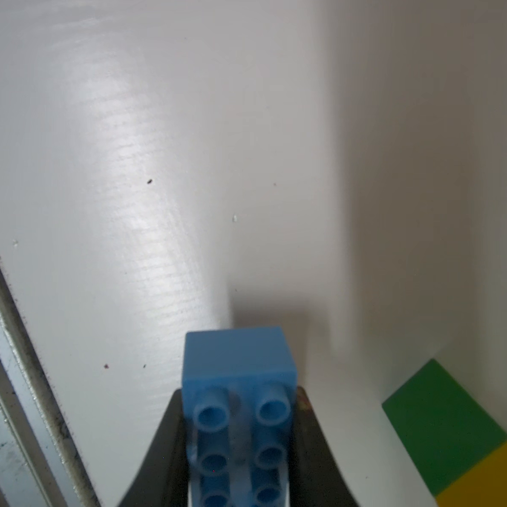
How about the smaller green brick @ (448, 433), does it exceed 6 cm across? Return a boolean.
false
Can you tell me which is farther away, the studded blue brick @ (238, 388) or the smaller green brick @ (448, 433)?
the smaller green brick
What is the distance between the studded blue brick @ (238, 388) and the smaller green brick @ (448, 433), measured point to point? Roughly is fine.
3 in
